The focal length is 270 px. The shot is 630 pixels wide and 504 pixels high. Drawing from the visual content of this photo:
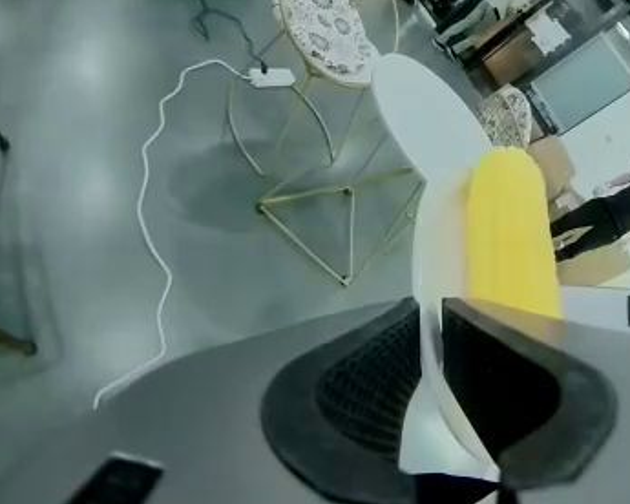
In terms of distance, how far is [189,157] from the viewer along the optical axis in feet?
3.096

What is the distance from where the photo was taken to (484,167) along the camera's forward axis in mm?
118

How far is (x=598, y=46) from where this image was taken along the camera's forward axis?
5.045ft

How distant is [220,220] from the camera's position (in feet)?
3.096

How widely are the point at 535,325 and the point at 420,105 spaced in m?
0.610

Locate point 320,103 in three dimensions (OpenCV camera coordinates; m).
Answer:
(-0.012, -0.737, 1.302)

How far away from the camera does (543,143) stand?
2018 mm

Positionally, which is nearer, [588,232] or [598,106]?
[588,232]

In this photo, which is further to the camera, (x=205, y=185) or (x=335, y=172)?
(x=335, y=172)

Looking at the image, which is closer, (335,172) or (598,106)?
(335,172)

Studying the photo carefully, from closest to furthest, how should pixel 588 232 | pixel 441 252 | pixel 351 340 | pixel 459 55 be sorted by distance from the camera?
pixel 351 340 < pixel 441 252 < pixel 588 232 < pixel 459 55

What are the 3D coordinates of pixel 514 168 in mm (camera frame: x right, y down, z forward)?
(99, -38, 111)

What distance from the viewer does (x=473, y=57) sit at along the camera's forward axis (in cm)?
284.8

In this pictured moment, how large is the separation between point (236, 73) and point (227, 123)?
0.283m

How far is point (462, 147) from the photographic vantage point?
58.1cm

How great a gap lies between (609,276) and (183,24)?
467.2cm

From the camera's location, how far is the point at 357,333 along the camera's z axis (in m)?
0.092

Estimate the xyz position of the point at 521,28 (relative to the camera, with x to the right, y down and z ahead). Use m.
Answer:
(2.592, -2.963, 2.166)

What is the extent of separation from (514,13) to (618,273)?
391.4cm

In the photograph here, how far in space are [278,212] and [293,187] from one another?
130 millimetres

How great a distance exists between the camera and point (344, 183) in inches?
47.96

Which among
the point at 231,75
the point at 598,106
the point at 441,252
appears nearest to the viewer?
the point at 441,252

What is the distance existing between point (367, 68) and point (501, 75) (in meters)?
3.485
